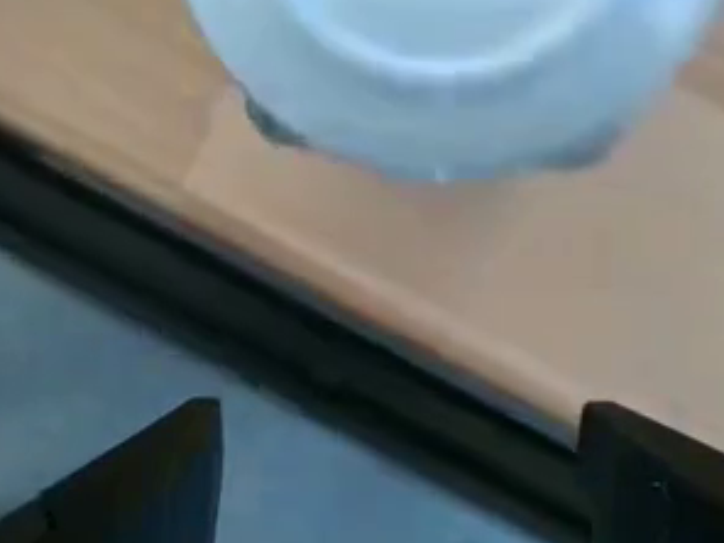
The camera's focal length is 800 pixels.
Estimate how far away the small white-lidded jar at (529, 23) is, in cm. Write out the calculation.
Real size ≈ 4.0 cm
Edges: (199, 23), (708, 23)
Size in pixels = 708 − 199 = 509 px
Depth = focal length × real size ÷ size in pixels = 800 × 4.0 ÷ 509 = 6.3 cm
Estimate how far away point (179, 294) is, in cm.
17.9
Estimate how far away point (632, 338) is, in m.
0.171
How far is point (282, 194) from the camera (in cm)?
17.5
